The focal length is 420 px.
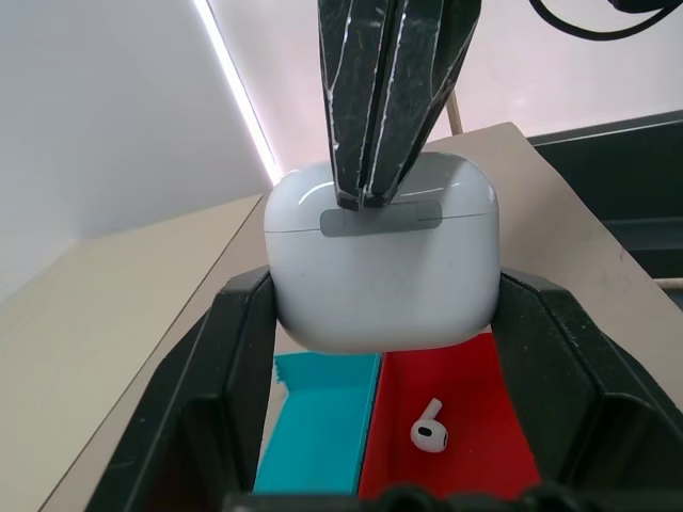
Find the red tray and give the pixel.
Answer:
(470, 428)

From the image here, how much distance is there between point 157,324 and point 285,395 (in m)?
0.215

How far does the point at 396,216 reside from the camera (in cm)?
8.6

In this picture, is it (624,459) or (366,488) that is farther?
(366,488)

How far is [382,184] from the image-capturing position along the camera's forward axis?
79 mm

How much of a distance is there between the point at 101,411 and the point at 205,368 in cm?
33.1

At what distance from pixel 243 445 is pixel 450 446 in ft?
0.543

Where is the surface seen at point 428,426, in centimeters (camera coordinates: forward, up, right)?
(20.8, -8.3, 4.3)

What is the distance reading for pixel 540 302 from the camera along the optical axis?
76 millimetres

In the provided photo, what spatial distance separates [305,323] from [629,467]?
6.2cm

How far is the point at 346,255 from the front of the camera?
8.9 centimetres

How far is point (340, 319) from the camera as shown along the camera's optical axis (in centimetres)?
9.3

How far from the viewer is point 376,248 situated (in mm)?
88

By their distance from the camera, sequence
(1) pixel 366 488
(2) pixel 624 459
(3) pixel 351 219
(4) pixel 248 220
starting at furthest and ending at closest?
(4) pixel 248 220
(1) pixel 366 488
(3) pixel 351 219
(2) pixel 624 459

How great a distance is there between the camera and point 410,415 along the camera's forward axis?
0.751 feet

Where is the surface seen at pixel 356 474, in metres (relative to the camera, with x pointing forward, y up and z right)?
(0.176, -0.091, 0.007)

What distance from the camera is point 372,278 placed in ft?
0.295

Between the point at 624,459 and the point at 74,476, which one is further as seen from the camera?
the point at 74,476
